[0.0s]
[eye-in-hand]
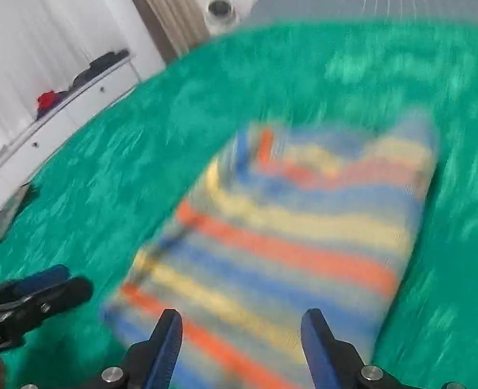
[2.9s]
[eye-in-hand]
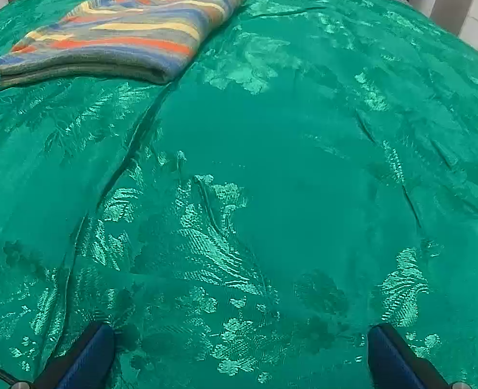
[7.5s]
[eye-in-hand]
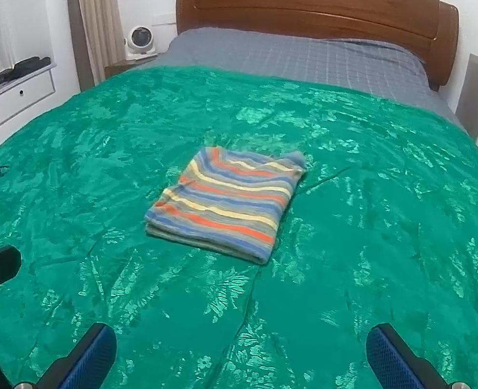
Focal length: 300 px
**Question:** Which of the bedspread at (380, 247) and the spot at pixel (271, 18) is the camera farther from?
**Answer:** The spot at pixel (271, 18) is the more distant one.

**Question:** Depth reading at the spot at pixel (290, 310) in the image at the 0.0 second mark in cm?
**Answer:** Roughly 15.2 cm.

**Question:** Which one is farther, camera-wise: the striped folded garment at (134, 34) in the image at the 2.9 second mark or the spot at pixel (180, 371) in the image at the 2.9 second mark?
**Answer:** The striped folded garment at (134, 34) in the image at the 2.9 second mark is the farther one.

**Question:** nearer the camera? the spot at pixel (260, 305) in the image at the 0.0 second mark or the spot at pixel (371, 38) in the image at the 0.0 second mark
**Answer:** The spot at pixel (260, 305) in the image at the 0.0 second mark, it seems.

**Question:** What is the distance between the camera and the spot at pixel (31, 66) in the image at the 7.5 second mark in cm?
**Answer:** I'd estimate 164.3 cm.

